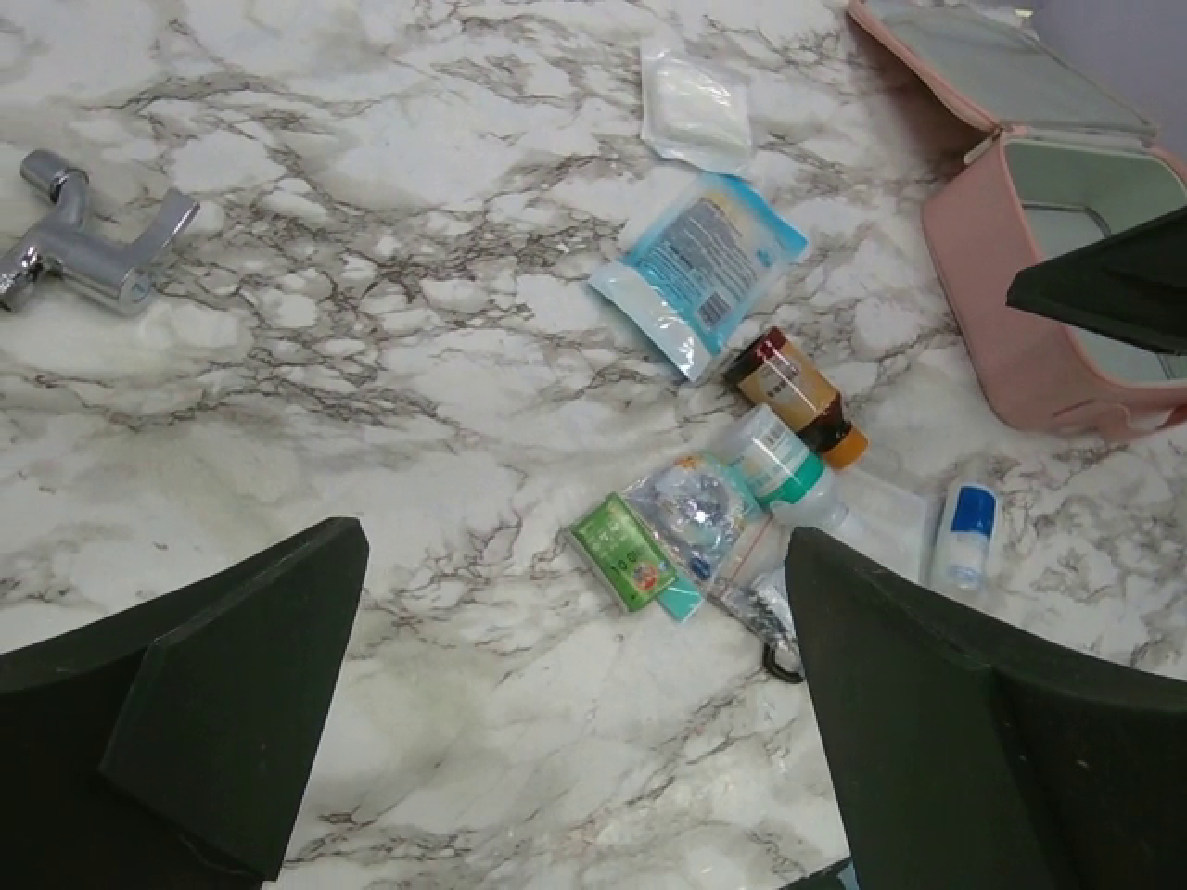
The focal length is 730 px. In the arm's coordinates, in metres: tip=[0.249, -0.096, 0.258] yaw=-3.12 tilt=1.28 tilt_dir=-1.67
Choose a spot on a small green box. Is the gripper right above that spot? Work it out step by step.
Small green box: at (616, 542)
Spot straight below the gripper: (409, 663)
Gap right in the picture ≈ 0.102 m
Gap up in the picture ≈ 0.067 m
Picture right, in the arm's axes = (cos(yaw), sin(yaw)) = (cos(-3.12), sin(-3.12)) = (-1.000, -0.022)
Picture up, in the arm's axes = (-sin(yaw), cos(yaw)) = (0.022, -1.000)
Move = gap right × picture right + gap up × picture up = 0.102 × (-1.000, -0.022) + 0.067 × (0.022, -1.000) = (-0.101, -0.069) m
Target = tip + move = (0.249, -0.096) + (-0.101, -0.069) = (0.148, -0.165) m
Length of the move = √((-0.101)² + (-0.069)²) = 0.122 m
Lined up (within 0.02 m)? 0.122 ≥ 0.02, so no
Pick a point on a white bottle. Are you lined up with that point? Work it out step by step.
White bottle: at (970, 508)
Spot straight below the gripper: (409, 663)
Gap right in the picture ≈ 0.366 m
Gap up in the picture ≈ 0.112 m
Picture right, in the arm's axes = (cos(yaw), sin(yaw)) = (cos(-3.12), sin(-3.12)) = (-1.000, -0.022)
Picture up, in the arm's axes = (-sin(yaw), cos(yaw)) = (0.022, -1.000)
Move = gap right × picture right + gap up × picture up = 0.366 × (-1.000, -0.022) + 0.112 × (0.022, -1.000) = (-0.364, -0.120) m
Target = tip + move = (0.249, -0.096) + (-0.364, -0.120) = (-0.115, -0.216) m
Length of the move = √((-0.364)² + (-0.120)²) = 0.383 m
Lined up (within 0.02 m)? 0.383 ≥ 0.02, so no
